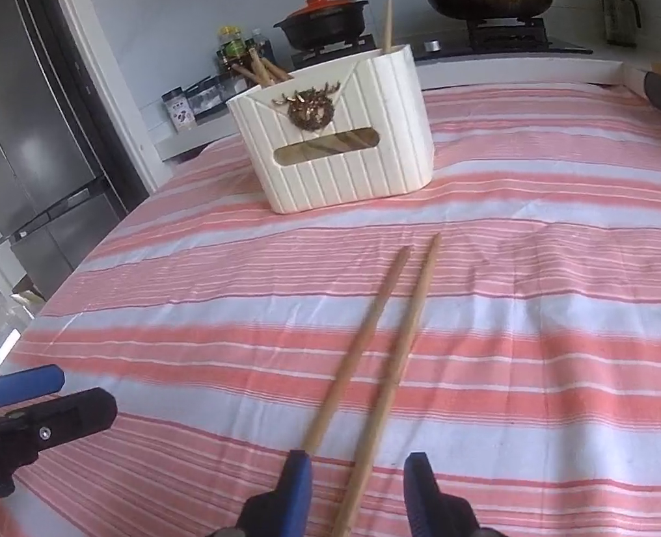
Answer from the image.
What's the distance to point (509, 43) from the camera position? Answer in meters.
0.745 meters
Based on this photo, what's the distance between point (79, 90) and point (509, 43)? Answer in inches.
38.8 inches
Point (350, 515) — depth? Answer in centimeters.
13.4 centimeters
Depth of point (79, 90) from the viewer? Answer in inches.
30.1 inches
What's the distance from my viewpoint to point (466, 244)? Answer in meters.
0.259 meters
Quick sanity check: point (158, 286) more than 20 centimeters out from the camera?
yep
